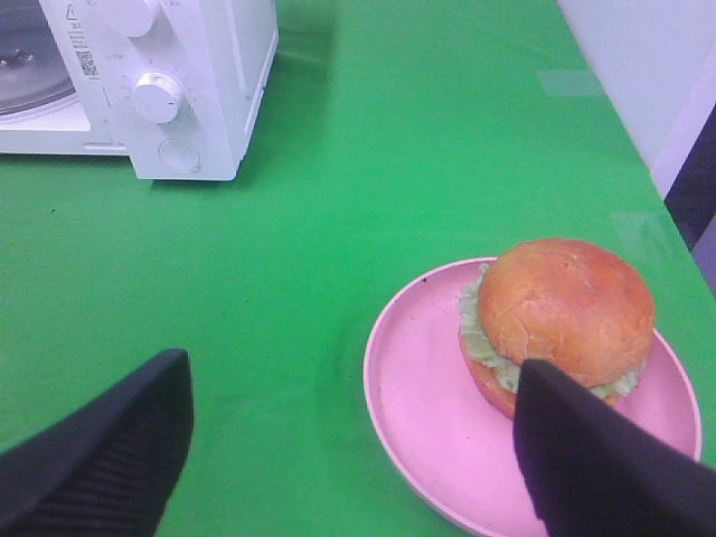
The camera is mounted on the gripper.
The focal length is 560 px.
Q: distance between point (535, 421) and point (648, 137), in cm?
53.3 cm.

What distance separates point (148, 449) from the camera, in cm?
9.5 cm.

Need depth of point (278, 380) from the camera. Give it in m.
0.387 m.

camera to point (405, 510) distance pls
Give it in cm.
32.8 cm.

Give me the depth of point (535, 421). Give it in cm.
11.1 cm.

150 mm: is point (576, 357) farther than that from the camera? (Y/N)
Y.

